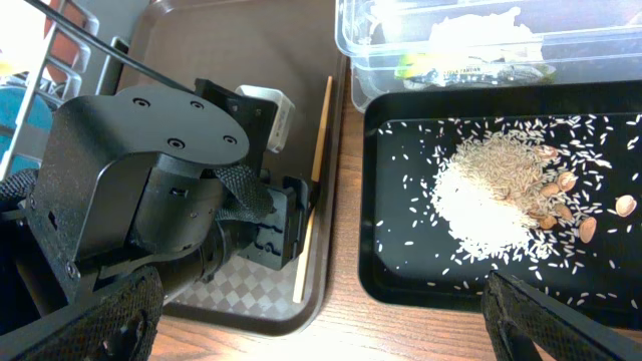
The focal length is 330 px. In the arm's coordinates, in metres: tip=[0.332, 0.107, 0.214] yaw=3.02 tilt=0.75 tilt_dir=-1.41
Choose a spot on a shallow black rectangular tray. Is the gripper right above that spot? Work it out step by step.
Shallow black rectangular tray: pixel (397, 270)
Going straight down, the gripper lands at: (377, 284)
Offset right in the image ≈ 0.019 m
Offset up in the image ≈ 0.012 m
Image right, in the arm's axes = (cos(yaw), sin(yaw)) = (cos(3.02), sin(3.02)) = (-0.993, 0.121)
Image up, in the arm's axes = (-sin(yaw), cos(yaw)) = (-0.121, -0.993)
Move = offset right · image right + offset up · image up = 0.019 · (-0.993, 0.121) + 0.012 · (-0.121, -0.993) = (-0.020, -0.010) m
Target = tip + move = (0.332, 0.107) + (-0.020, -0.010) = (0.312, 0.097) m
Length of the move = √((-0.020)² + (-0.010)²) = 0.022 m
Lined up (within 0.02 m)? 0.022 ≥ 0.02, so no
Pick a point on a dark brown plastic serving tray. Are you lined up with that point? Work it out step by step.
Dark brown plastic serving tray: pixel (257, 43)
Going straight down, the gripper lands at: (377, 284)
Offset right in the image ≈ -0.135 m
Offset up in the image ≈ 0.282 m
Image right, in the arm's axes = (cos(yaw), sin(yaw)) = (cos(3.02), sin(3.02)) = (-0.993, 0.121)
Image up, in the arm's axes = (-sin(yaw), cos(yaw)) = (-0.121, -0.993)
Move = offset right · image right + offset up · image up = -0.135 · (-0.993, 0.121) + 0.282 · (-0.121, -0.993) = (0.100, -0.296) m
Target = tip + move = (0.332, 0.107) + (0.100, -0.296) = (0.432, -0.189) m
Length of the move = √(0.100² + (-0.296)²) = 0.312 m
Lined up (within 0.02 m)? 0.312 ≥ 0.02, so no
